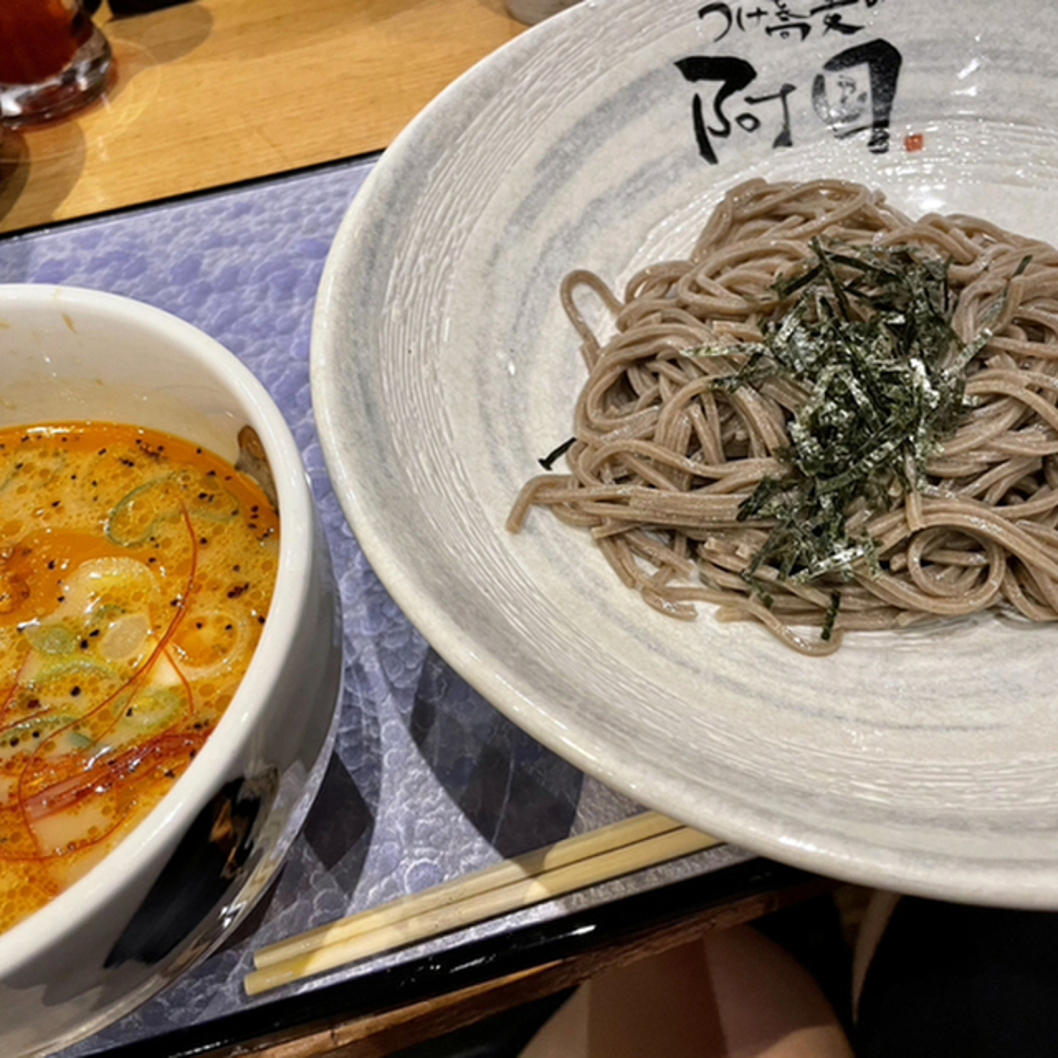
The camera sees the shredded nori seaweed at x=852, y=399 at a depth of forty-two centimetres.
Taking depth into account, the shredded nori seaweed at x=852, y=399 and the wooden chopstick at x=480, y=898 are nineteen centimetres apart.
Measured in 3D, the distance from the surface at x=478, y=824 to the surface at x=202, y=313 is twenty-three centimetres.
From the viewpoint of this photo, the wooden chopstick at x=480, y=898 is thirty-eight centimetres away.
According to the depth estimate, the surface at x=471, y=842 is forty centimetres from the camera.
